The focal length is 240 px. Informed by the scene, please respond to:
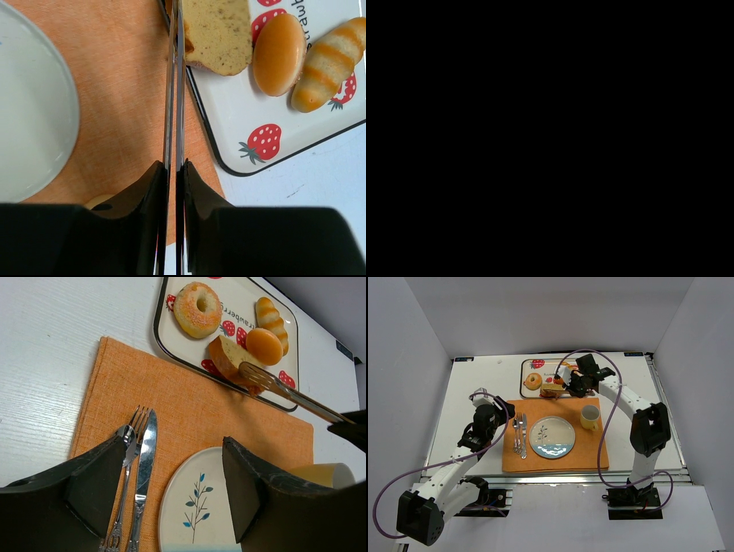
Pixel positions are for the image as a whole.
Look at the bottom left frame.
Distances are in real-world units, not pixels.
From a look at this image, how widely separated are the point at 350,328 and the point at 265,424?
1.650ft

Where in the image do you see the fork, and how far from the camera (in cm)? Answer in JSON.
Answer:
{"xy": [140, 421], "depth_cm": 30.6}

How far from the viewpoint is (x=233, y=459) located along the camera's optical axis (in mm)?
116

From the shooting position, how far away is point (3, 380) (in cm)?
24.0

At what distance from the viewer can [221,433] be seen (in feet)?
1.244

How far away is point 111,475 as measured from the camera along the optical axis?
12.2 cm

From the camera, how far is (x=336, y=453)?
23.21 inches

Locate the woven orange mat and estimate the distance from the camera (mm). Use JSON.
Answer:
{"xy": [191, 413], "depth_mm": 353}

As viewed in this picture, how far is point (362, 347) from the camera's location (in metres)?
0.748

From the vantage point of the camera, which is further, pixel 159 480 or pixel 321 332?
pixel 321 332

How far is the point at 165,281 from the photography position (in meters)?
0.370

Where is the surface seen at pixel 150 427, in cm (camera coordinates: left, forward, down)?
(4.2, 31.3, 1.7)

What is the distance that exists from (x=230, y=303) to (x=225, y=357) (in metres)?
0.170

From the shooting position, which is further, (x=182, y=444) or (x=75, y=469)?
(x=182, y=444)

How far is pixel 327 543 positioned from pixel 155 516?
27.4 centimetres

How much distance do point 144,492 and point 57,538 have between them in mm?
229

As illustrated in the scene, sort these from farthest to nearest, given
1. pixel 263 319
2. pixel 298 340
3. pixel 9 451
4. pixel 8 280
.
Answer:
pixel 298 340
pixel 263 319
pixel 8 280
pixel 9 451

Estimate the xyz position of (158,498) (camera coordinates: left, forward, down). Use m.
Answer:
(0.032, 0.302, 0.107)

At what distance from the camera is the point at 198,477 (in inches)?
13.18
